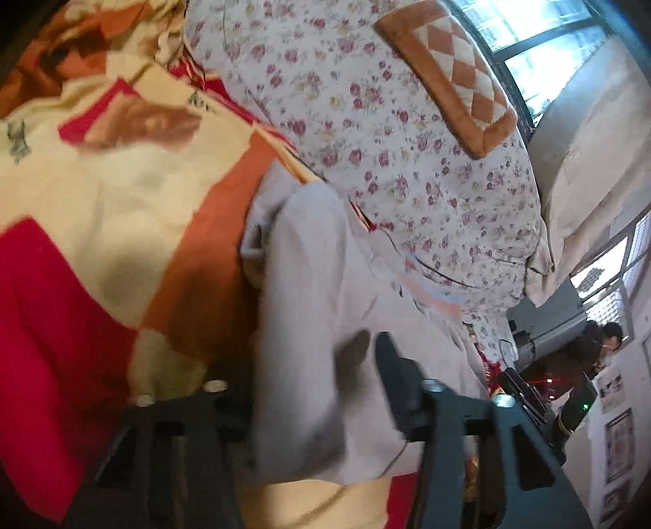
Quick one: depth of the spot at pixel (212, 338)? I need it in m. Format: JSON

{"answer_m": 0.115}

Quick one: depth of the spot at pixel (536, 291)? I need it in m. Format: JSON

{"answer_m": 0.762}

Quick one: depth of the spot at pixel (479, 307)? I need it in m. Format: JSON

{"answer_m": 0.714}

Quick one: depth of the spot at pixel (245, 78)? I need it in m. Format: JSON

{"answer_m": 0.298}

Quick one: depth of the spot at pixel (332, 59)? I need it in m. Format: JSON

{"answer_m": 0.327}

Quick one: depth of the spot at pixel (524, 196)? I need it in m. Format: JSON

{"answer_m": 0.559}

